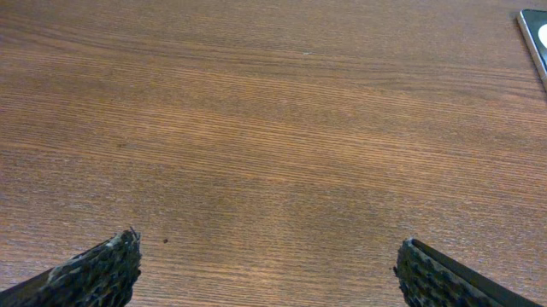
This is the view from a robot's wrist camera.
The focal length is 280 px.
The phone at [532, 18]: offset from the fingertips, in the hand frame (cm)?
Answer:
right: 28.0 centimeters, up: 7.3 centimeters, forward: 26.2 centimeters
